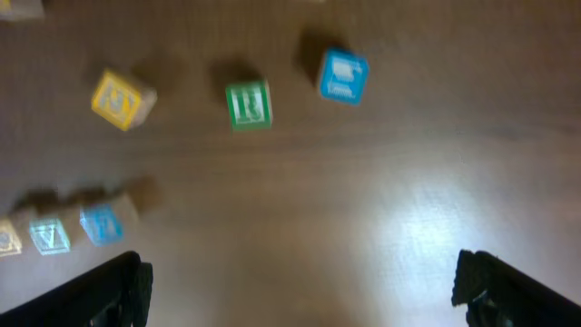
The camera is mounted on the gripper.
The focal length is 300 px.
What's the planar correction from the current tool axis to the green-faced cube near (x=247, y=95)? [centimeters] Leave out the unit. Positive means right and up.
-3.2, 2.4
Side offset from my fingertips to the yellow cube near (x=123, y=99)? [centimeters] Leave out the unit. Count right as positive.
-12.6
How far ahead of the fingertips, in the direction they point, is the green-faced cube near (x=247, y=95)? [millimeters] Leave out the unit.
152
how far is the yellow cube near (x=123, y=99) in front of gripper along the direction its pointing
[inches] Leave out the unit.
5.9
